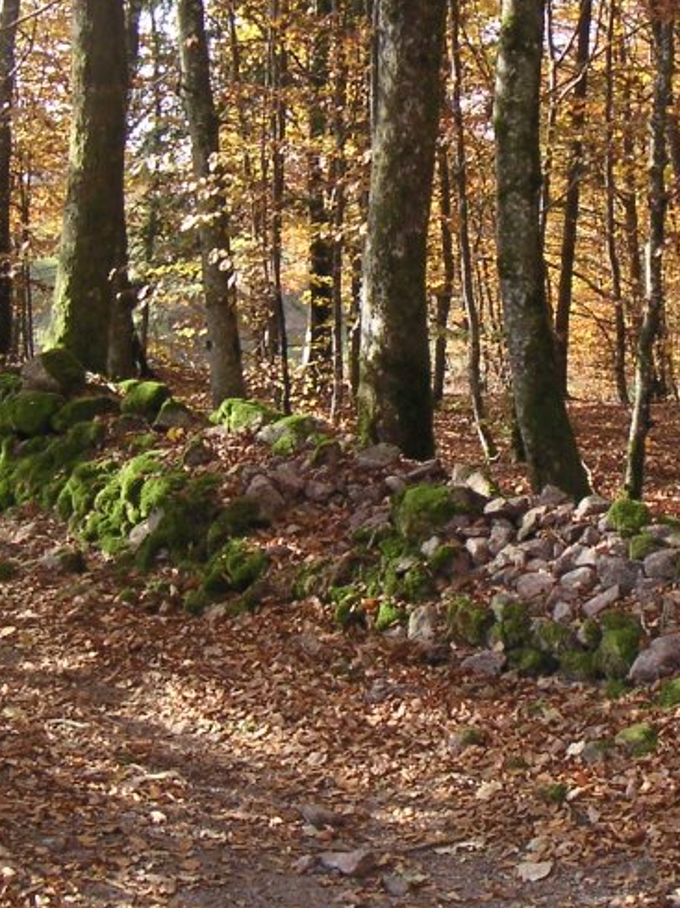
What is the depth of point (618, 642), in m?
6.555
